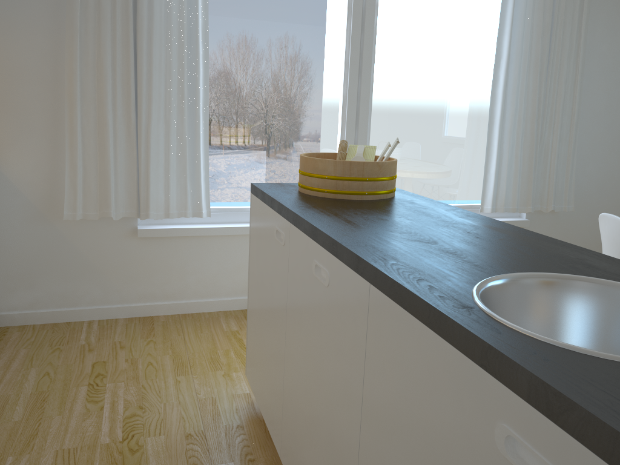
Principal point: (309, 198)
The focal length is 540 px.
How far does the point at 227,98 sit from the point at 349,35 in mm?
879

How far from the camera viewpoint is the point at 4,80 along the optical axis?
2777 mm

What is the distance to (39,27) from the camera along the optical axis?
9.14 feet

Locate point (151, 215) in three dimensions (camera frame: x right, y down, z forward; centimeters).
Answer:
(-88, 9, 297)

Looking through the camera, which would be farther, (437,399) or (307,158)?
(307,158)

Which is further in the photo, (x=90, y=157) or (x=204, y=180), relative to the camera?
(x=204, y=180)

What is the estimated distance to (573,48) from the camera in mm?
3761

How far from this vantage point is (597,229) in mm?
4192

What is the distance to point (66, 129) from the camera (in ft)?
9.33

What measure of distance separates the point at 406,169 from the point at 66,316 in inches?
91.4

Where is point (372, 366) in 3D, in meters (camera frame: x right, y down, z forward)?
(0.13, 0.34, 1.09)

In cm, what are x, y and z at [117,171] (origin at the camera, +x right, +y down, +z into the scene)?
(-105, -15, 293)

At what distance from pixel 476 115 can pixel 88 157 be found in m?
2.57

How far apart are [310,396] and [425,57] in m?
2.70

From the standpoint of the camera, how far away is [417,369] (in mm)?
918

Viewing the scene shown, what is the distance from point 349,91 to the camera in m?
3.43

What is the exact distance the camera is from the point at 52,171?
2.92 meters

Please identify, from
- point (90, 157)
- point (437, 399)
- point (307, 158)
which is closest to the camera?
point (437, 399)

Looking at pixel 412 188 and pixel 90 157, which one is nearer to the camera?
pixel 90 157

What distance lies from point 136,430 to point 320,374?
107cm

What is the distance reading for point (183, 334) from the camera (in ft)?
9.75

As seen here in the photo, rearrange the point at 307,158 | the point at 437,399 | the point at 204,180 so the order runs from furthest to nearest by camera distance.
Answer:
the point at 204,180, the point at 307,158, the point at 437,399

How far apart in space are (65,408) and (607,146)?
13.1 ft
